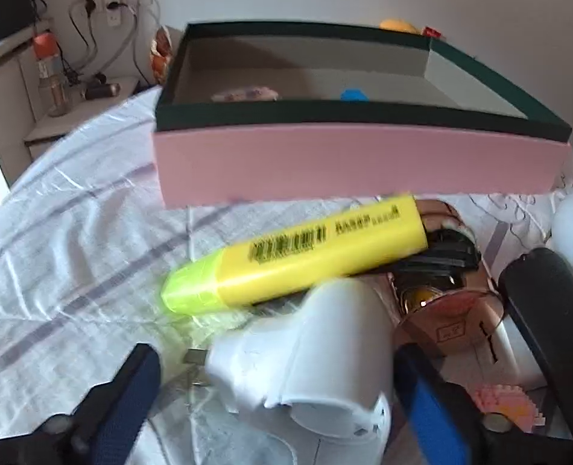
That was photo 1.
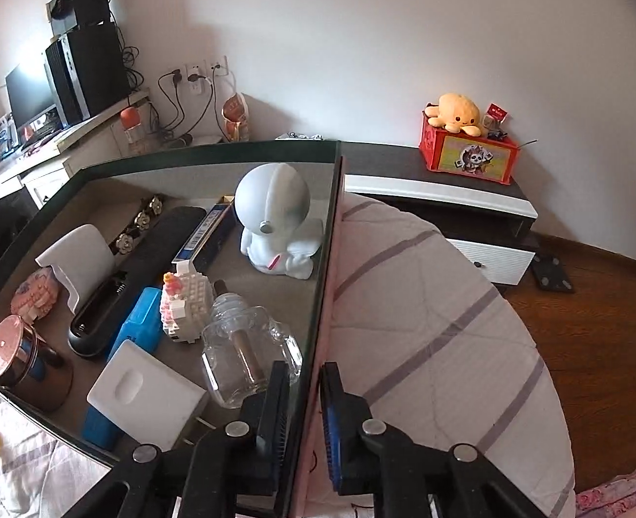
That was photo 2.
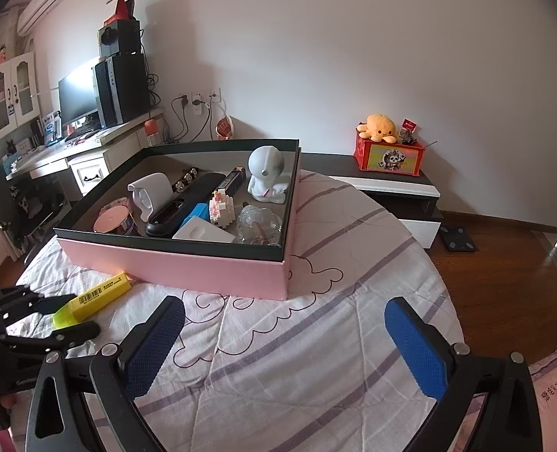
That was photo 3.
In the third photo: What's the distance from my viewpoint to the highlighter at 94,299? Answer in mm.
172 millimetres

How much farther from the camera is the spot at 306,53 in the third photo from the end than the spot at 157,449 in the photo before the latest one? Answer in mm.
311 millimetres

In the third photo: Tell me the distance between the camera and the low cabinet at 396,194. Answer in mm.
961 millimetres

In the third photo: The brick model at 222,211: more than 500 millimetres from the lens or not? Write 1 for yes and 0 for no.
0

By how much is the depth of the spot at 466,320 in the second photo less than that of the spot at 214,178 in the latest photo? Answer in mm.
172 millimetres

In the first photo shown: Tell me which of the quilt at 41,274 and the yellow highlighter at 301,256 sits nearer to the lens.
the yellow highlighter

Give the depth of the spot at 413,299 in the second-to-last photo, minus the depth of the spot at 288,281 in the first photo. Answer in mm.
58 millimetres

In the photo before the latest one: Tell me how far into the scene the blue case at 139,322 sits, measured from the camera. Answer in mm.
150 millimetres

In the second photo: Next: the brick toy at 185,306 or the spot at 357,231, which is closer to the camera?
the brick toy at 185,306

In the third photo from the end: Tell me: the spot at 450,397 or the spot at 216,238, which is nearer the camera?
the spot at 450,397

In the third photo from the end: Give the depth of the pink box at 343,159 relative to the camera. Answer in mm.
197 millimetres

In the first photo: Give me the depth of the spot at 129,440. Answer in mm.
79 millimetres

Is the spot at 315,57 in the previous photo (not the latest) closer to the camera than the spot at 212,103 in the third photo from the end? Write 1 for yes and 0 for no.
0

